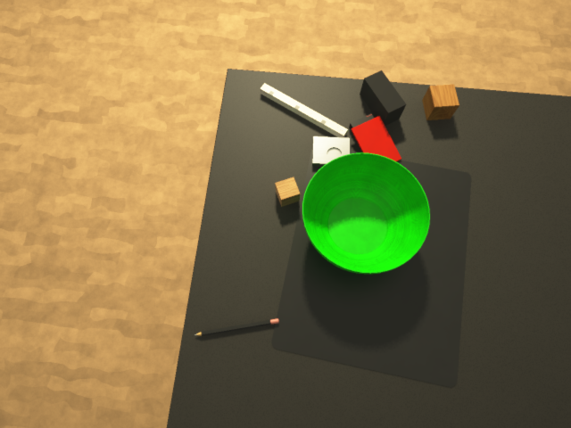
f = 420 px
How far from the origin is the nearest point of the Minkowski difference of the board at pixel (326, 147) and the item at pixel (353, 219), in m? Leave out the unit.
0.04
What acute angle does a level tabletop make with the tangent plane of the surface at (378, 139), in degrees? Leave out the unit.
13
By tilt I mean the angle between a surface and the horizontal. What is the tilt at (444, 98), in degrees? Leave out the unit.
0
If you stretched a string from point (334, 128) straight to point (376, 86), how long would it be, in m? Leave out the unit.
0.12
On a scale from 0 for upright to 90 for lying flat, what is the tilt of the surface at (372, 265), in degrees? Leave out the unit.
37
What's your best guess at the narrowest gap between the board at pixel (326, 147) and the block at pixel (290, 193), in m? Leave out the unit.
0.06
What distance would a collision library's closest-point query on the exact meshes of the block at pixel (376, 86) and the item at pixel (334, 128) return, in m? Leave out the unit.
0.07
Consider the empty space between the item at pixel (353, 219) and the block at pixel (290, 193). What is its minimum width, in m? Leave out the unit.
0.03
